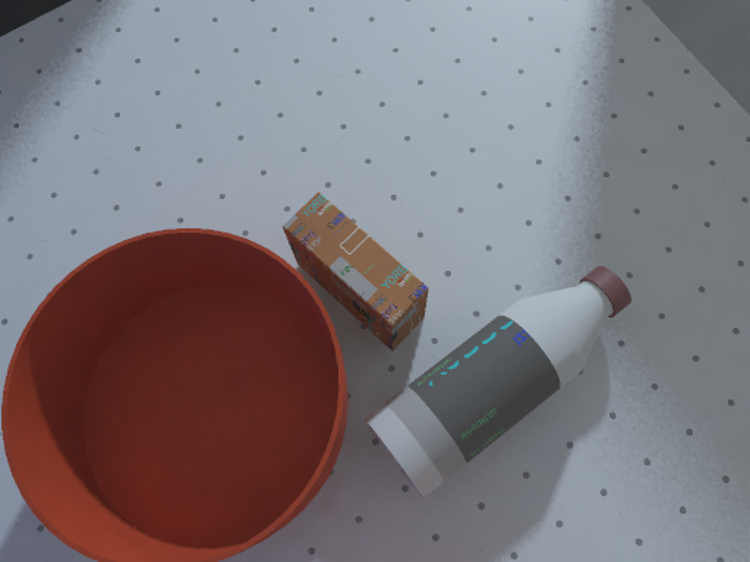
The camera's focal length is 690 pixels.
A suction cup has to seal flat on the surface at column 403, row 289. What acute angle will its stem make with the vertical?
0°.
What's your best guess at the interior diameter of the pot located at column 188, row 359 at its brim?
17 centimeters.
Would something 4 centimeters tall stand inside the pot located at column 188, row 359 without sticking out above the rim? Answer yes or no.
Yes.
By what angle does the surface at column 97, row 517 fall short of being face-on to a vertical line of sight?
87°.
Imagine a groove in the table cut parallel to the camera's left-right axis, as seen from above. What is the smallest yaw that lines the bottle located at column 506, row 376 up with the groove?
37°.
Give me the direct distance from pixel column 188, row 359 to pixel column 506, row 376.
20 centimeters.
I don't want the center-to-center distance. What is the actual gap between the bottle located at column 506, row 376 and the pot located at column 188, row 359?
1 centimeter.
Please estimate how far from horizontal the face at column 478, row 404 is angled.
15°.
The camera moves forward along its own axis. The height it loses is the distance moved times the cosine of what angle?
18°.
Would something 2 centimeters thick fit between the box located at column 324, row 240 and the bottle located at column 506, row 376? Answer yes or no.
Yes.
